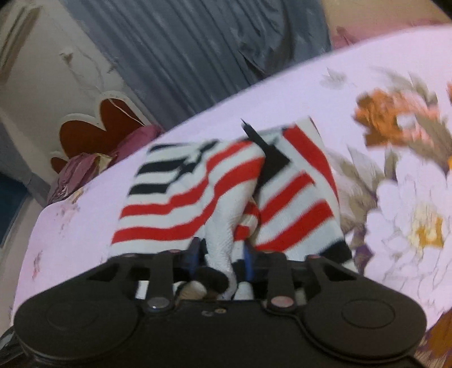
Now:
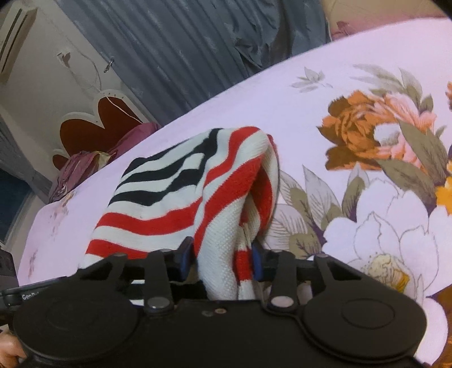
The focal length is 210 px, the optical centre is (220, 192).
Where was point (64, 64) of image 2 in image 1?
[66, 64]
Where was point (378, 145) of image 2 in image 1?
[402, 129]
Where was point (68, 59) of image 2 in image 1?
[70, 59]
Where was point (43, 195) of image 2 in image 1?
[41, 199]
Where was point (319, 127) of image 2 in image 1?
[353, 116]
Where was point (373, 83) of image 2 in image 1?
[389, 82]
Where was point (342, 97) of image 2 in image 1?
[365, 92]
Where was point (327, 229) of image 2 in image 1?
[378, 190]
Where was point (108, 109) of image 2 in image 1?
[110, 111]
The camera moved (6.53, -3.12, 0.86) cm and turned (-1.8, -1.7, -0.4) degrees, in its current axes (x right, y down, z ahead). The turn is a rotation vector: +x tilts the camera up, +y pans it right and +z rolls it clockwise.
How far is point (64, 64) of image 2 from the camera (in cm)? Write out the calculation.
Same point in image 1: (66, 64)
Lens distortion: too large to triangulate
Estimated depth: about 108.8 cm
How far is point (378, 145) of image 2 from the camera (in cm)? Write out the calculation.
Same point in image 1: (402, 129)
Lens distortion: too large to triangulate
Estimated depth: about 13.5 cm
